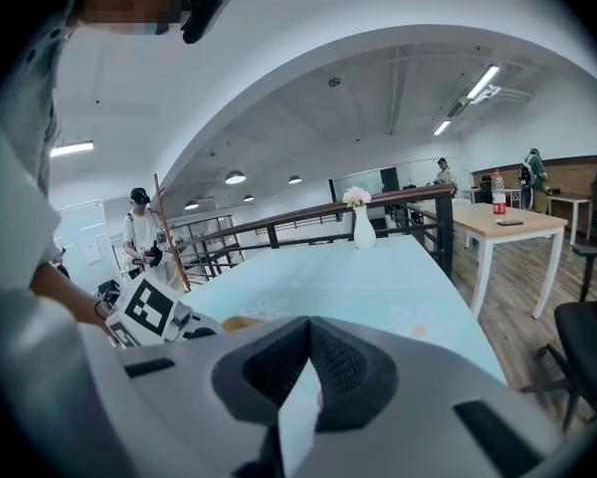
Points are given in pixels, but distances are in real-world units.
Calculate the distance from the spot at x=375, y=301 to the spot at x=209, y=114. It's about 80.2 inches.
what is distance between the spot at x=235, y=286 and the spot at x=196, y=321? Close to 16.9 inches.
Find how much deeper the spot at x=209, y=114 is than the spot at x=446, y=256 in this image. Estimated 21.0 inches.
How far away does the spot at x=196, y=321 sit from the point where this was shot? Depth: 7.8 inches.
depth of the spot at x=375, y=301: Around 12.8 inches.
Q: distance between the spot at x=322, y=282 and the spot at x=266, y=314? It's about 8.0 inches.
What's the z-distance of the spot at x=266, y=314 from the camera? Roughly 15.1 inches.
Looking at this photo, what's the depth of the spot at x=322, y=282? 19.1 inches from the camera.
